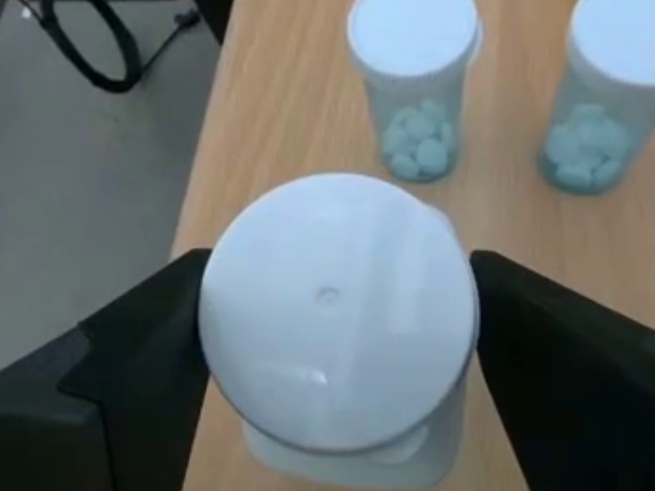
The white bottle has a depth from the camera of 3.2 inches.
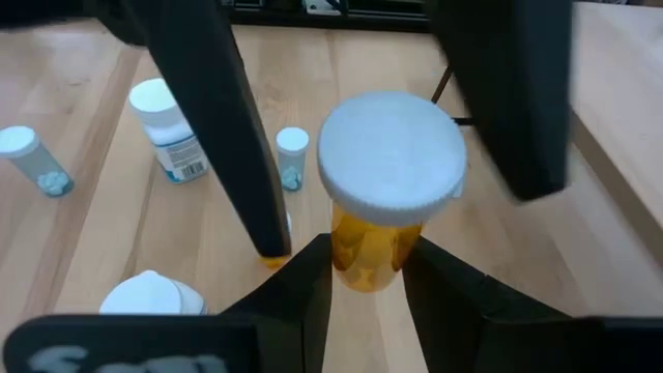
The orange medicine bottle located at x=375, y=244 has a depth from the camera of 3.1 inches.
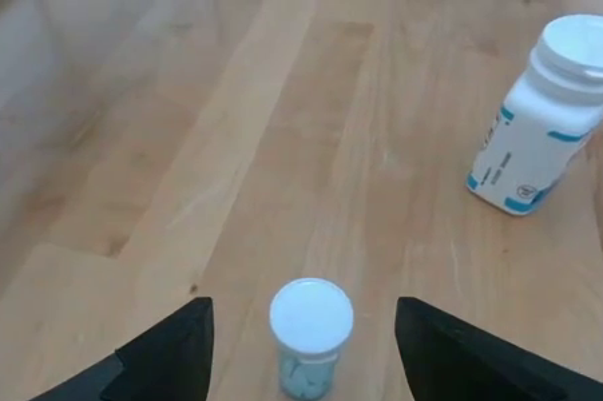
The small blue bottle located at x=312, y=338 has a depth from the camera of 5.2 inches.
